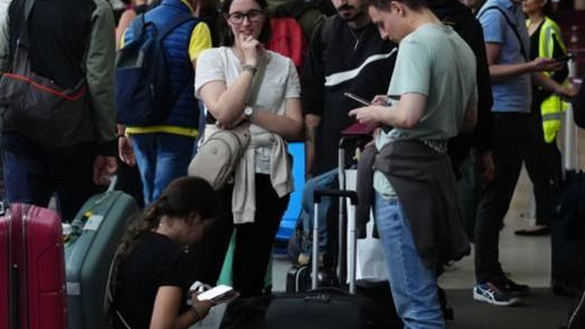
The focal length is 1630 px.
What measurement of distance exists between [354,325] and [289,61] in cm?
169

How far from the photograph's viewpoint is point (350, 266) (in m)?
5.41

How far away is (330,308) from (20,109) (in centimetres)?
166

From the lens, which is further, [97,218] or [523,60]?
[523,60]

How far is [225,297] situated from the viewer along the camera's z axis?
17.1ft

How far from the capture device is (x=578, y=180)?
27.2ft

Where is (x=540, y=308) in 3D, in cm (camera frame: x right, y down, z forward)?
(119, 69, 791)

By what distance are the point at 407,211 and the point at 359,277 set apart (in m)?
0.45

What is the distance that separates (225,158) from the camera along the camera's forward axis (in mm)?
6100

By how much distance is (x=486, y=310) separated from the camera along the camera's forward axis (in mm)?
7811

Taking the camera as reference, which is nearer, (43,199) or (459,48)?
(459,48)

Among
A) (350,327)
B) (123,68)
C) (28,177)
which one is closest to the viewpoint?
(350,327)

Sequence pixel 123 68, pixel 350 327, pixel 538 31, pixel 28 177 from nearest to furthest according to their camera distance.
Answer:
1. pixel 350 327
2. pixel 28 177
3. pixel 123 68
4. pixel 538 31

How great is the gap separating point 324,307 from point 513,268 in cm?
428

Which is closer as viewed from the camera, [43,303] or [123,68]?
[43,303]

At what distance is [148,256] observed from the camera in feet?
17.2

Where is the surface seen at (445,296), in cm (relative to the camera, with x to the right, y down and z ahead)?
(75, 64, 802)

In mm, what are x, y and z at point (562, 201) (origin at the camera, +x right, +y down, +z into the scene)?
(1344, 186, 8201)

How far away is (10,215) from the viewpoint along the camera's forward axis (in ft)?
16.2

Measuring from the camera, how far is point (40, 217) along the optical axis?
4.95m

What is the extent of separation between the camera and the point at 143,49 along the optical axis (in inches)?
302

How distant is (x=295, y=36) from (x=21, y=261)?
371 centimetres

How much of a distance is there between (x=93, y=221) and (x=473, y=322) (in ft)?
6.87
